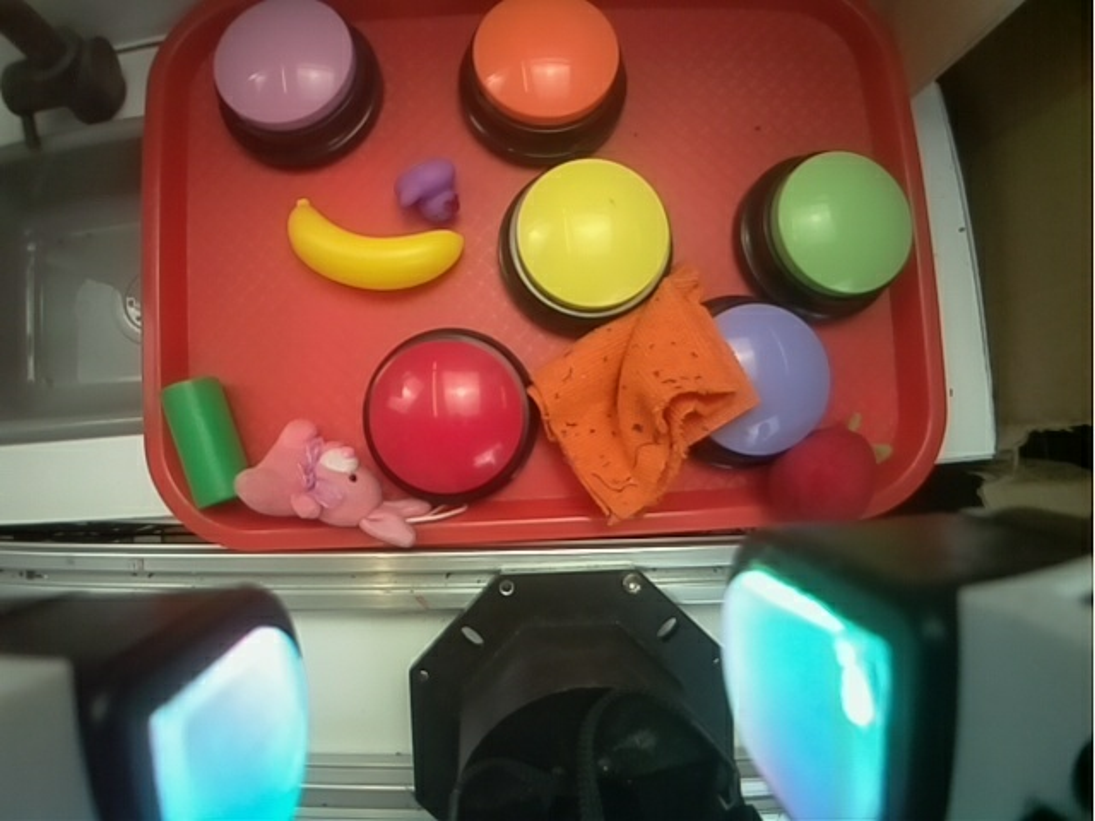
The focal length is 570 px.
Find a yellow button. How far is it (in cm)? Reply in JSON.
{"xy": [591, 235], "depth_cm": 26.5}
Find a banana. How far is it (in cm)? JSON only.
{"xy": [373, 255], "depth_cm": 27.1}
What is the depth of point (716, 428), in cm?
26.0
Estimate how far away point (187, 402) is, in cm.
26.7
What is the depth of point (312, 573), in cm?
28.5
